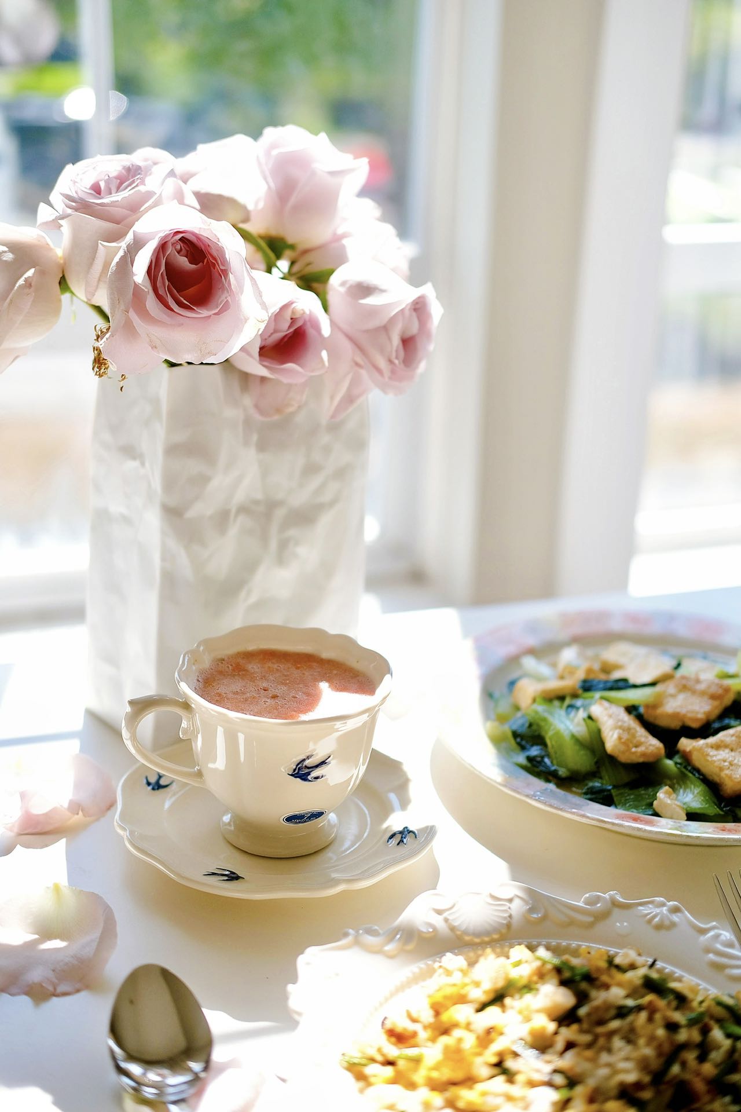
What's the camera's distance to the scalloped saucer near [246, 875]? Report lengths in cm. 76.0
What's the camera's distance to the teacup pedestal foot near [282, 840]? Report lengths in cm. 77.8
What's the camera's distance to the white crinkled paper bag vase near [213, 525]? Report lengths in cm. 84.7
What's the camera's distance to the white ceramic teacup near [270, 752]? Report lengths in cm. 74.2
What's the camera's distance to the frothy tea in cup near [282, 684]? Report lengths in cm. 78.6
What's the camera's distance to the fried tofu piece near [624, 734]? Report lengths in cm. 82.9
